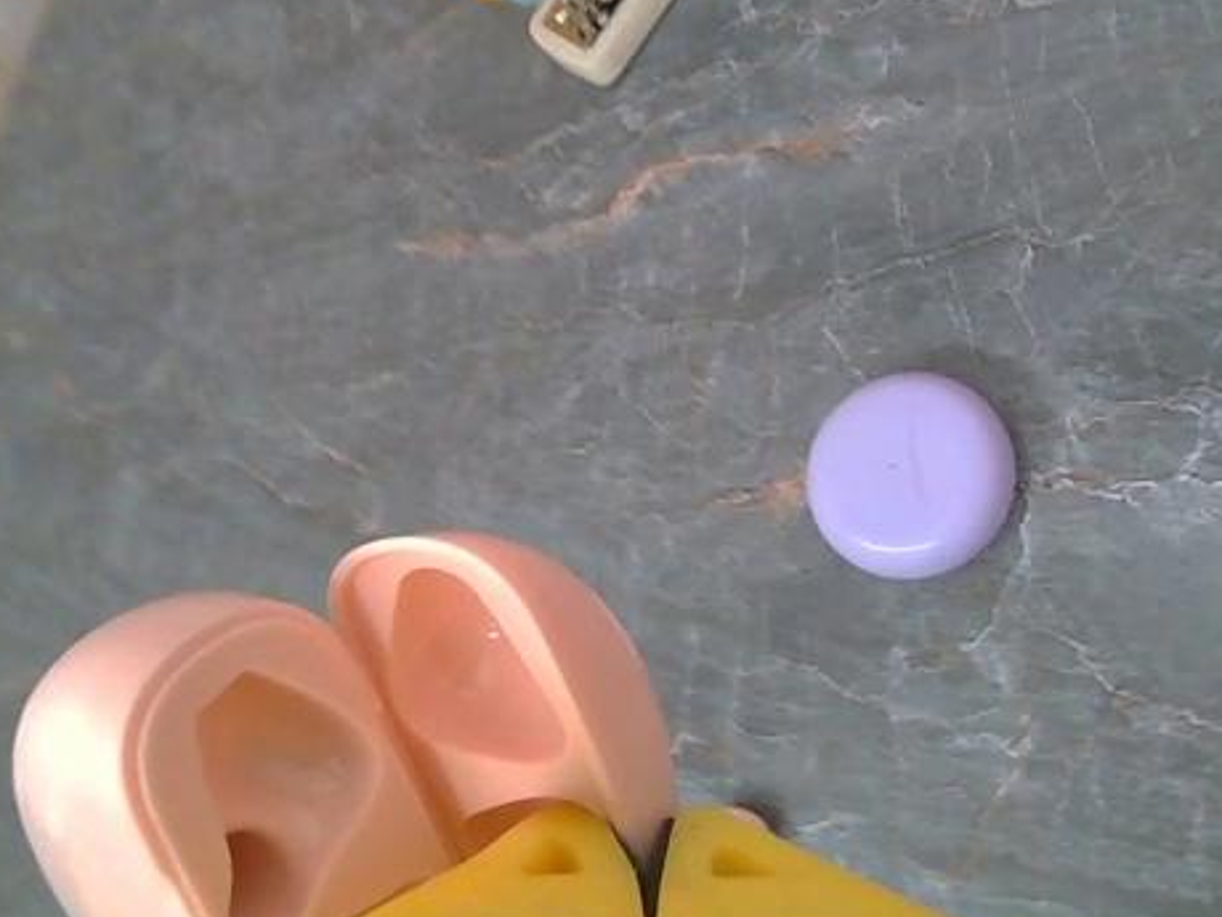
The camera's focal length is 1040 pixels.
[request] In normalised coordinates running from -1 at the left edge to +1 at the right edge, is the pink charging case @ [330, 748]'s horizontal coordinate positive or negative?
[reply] negative
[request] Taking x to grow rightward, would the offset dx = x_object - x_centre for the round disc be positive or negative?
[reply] positive
